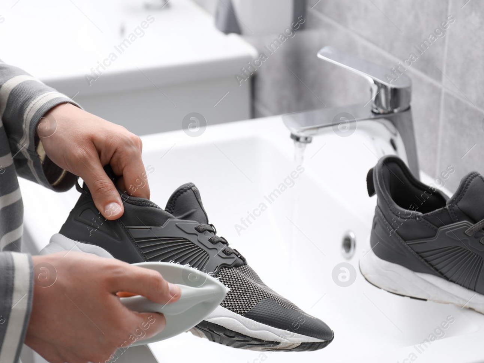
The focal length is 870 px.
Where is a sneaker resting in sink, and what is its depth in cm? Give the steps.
Pixel: (205, 255)
Endpoints: (82, 192), (325, 346)
Span in the image = √((325 - 82)² + (346 - 192)²) = 288 px
True span ≈ 25.9 cm
Distance = focal length · true span / span in the image = 870 · 25.9 / 288 = 78.2 cm
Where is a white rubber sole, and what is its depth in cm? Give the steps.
Pixel: (212, 317)
Endpoints: (52, 240), (323, 341)
Span in the image = √((323 - 52)² + (341 - 240)²) = 289 px
True span ≈ 25.1 cm
Distance = focal length · true span / span in the image = 870 · 25.1 / 289 = 75.6 cm
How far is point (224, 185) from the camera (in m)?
1.169
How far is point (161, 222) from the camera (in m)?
0.788
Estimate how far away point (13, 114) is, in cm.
86.0
